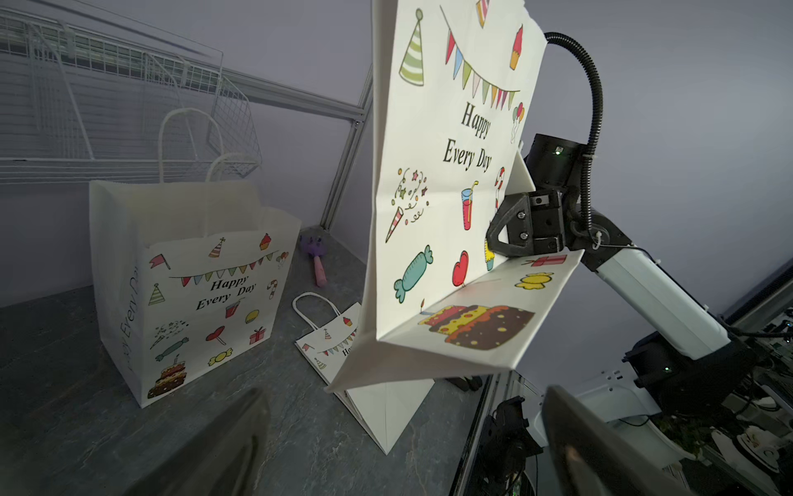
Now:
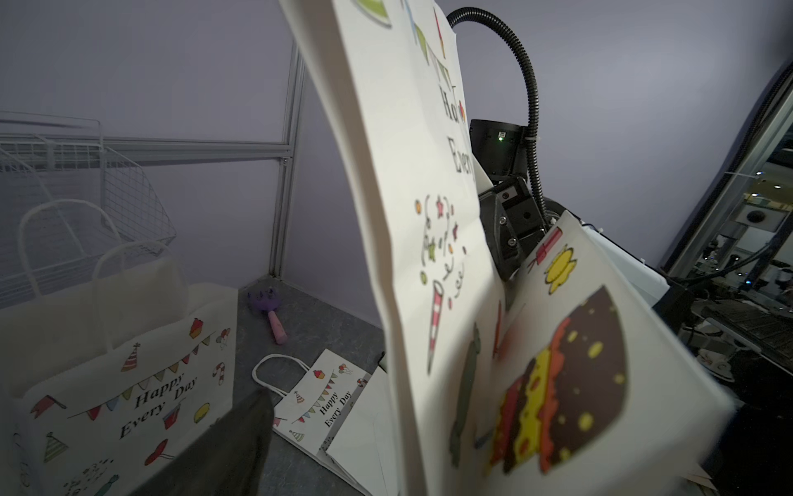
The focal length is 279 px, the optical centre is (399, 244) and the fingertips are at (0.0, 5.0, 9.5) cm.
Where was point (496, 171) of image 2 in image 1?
[550, 181]
